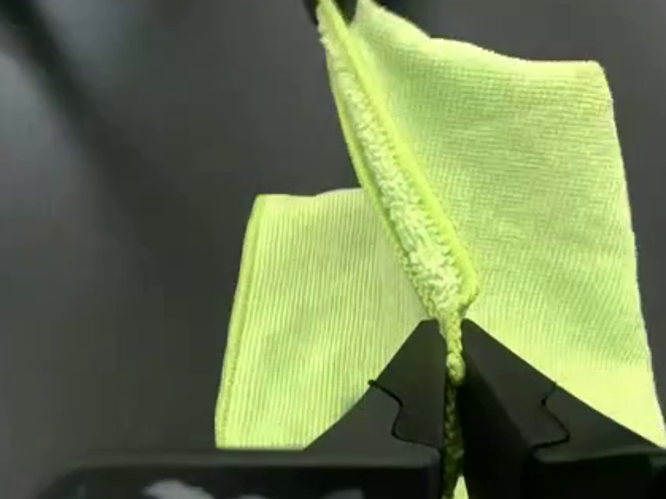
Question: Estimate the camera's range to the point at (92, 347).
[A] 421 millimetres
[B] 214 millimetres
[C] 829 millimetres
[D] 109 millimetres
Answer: [B] 214 millimetres

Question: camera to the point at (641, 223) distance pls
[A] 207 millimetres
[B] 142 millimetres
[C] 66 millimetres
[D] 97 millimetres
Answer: [A] 207 millimetres

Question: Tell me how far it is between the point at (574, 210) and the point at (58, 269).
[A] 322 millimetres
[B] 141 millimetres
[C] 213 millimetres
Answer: [C] 213 millimetres

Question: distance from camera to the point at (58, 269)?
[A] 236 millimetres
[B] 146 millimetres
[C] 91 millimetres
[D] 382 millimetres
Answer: [A] 236 millimetres

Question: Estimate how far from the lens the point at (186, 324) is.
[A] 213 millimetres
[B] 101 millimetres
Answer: [A] 213 millimetres

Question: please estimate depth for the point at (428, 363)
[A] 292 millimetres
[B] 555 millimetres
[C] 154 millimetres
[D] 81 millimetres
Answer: [D] 81 millimetres

